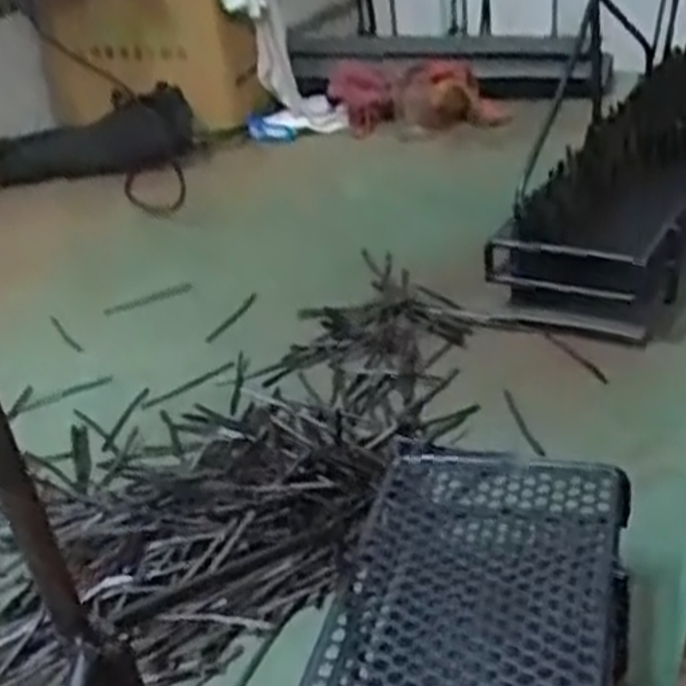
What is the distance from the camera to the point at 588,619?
485 millimetres

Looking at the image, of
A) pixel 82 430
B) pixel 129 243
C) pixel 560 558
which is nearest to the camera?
pixel 560 558

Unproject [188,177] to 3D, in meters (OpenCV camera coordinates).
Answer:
(-0.203, -0.216, 1.344)

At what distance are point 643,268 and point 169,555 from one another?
0.49m

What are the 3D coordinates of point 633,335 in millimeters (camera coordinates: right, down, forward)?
(266, -7, 907)

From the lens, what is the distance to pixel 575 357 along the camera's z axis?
0.88 meters

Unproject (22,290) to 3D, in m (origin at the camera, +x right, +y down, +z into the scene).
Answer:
(-0.347, -0.056, 1.104)

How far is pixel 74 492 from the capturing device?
31.27 inches

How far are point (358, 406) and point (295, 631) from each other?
26.2 centimetres

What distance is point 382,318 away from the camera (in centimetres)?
97.6

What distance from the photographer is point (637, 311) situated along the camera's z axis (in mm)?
898

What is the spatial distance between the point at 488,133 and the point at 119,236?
1.705 feet

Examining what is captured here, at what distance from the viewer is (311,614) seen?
0.63 metres

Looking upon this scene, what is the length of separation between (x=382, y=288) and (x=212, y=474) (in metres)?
0.39

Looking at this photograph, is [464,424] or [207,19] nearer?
[464,424]

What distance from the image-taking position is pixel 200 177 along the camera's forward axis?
1.35 metres

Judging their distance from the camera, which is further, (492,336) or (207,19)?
(207,19)

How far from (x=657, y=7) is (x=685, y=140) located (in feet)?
6.15

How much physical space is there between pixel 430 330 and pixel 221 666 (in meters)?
0.43

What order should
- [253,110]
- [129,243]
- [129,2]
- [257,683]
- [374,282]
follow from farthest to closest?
[253,110] > [129,2] > [129,243] > [374,282] > [257,683]

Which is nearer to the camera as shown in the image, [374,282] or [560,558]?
[560,558]

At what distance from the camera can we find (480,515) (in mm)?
571

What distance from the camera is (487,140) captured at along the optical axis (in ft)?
4.56
